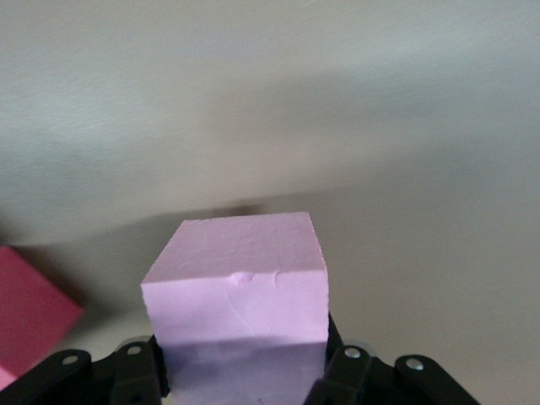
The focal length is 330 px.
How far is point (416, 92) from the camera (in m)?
0.20
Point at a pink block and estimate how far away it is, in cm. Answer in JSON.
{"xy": [234, 290], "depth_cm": 11.1}
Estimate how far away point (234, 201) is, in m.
0.20
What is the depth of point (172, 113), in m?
0.19
